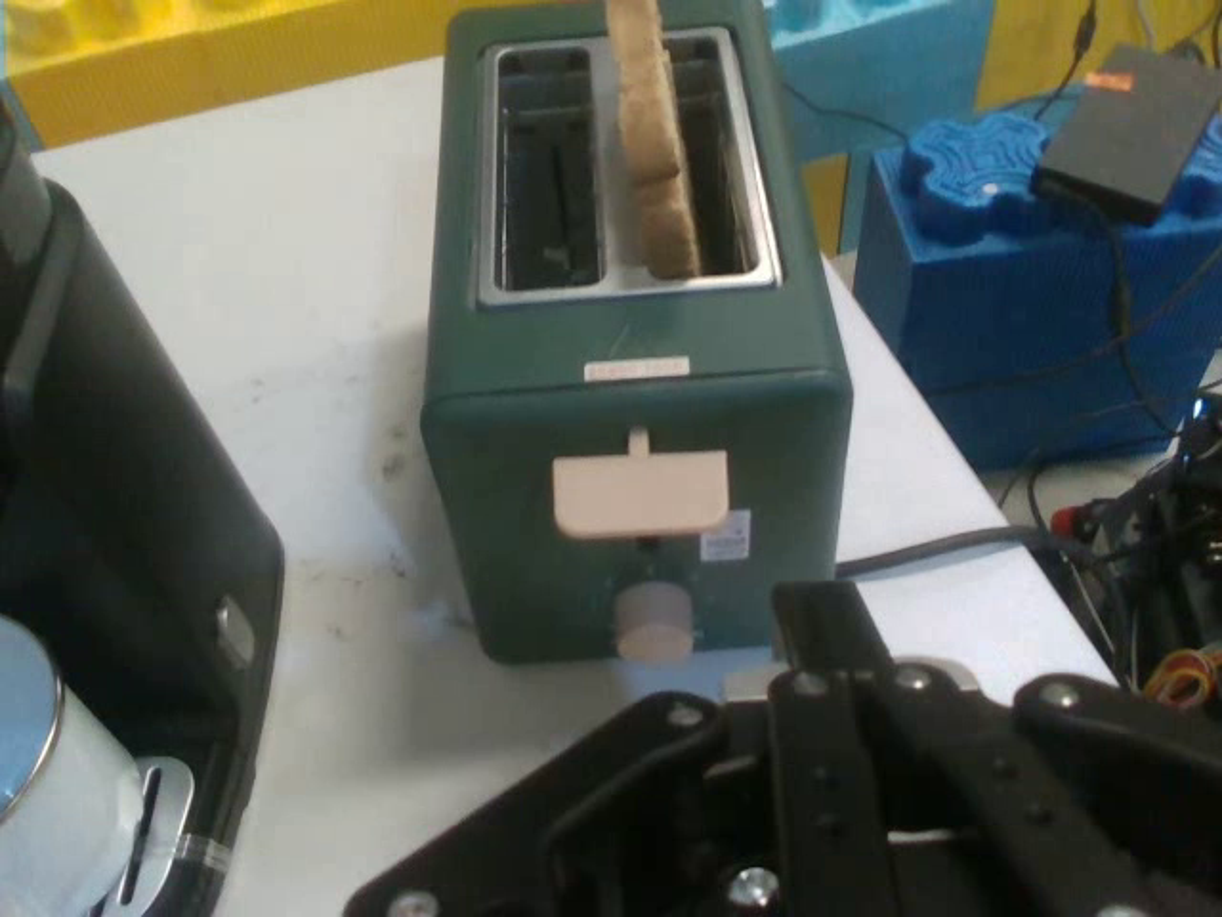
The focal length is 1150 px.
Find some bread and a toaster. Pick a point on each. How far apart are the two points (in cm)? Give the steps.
Bread: pixel (655, 134), depth ≈ 33.3 cm
Toaster: pixel (640, 346), depth ≈ 33.4 cm
Offset across the image ≈ 6.1 cm
Depth offset = 33.4 - 33.3 = 0.1 cm
Distance = sqrt(offset across the image^2 + depth offset^2) = sqrt(6.1^2 + 0.1^2) = 6.1 cm
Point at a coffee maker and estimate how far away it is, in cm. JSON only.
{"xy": [115, 537], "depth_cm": 34.6}
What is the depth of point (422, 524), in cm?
49.2
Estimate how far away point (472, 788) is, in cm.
41.7
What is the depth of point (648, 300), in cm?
34.6
